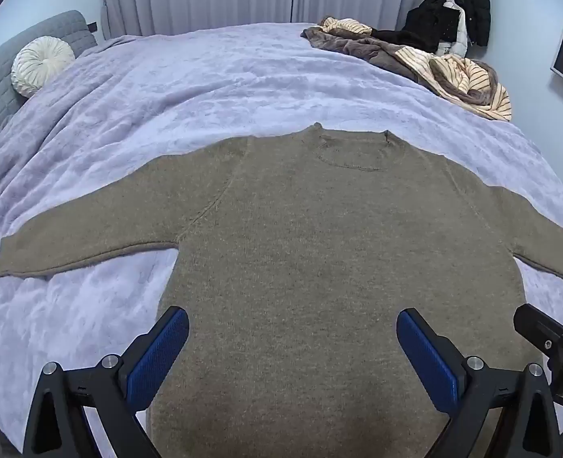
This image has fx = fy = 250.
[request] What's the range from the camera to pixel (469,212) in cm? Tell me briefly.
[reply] The camera is separated from pixel (469,212) by 24.7 cm.
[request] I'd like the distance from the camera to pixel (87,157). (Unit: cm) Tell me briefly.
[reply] The range from the camera to pixel (87,157) is 43.8 cm.
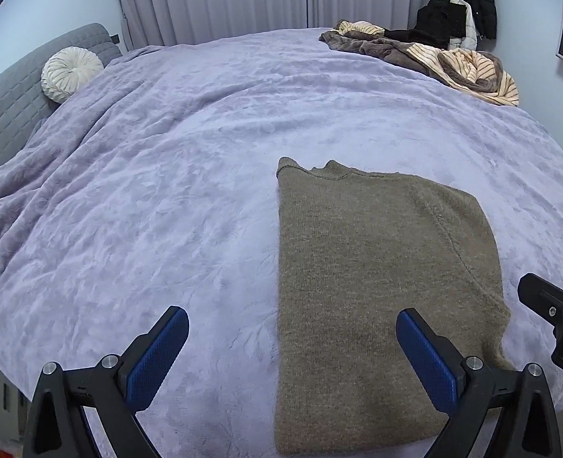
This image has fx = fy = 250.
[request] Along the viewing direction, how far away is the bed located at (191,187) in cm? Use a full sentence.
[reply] Along the camera's viewing axis, the bed located at (191,187) is 34.2 cm out.
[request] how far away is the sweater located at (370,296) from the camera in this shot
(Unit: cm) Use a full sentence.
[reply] From the viewpoint of this photo, the sweater located at (370,296) is 17.6 cm away.
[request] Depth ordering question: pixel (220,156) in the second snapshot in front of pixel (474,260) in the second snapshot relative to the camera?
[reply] no
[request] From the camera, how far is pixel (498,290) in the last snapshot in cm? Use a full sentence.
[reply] Pixel (498,290) in the last snapshot sits 16.1 cm from the camera.
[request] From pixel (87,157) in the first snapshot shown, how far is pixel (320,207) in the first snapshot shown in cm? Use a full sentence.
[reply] As the crow flies, pixel (87,157) in the first snapshot shown to pixel (320,207) in the first snapshot shown is 54.5 cm.
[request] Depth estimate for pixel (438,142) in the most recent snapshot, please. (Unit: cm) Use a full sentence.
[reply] The camera sees pixel (438,142) in the most recent snapshot at a depth of 36.1 cm.
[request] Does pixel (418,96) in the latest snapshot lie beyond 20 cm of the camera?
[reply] yes
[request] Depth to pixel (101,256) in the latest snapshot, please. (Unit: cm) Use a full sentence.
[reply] The scene depth at pixel (101,256) in the latest snapshot is 28.0 cm.
